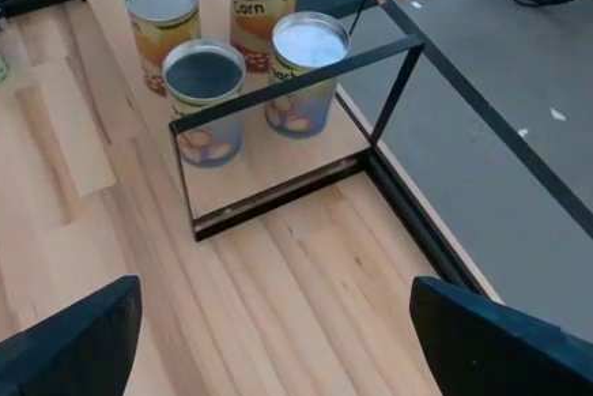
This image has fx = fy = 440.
How far to the left or right of where the gripper is pointing is the carried can seen at (309, 36)?
Options: left: 5.0 cm | right: 5.0 cm
right: 5.0 cm

Does the TCP fall short of the carried can seen at (309, 36) after 17 cm along its heading?
Options: No | Yes
Yes

vertical offset, wrist-cam image, gripper line to the carried can seen at (309, 36)
Options: up: 6.8 cm | down: 6.8 cm
up: 6.8 cm

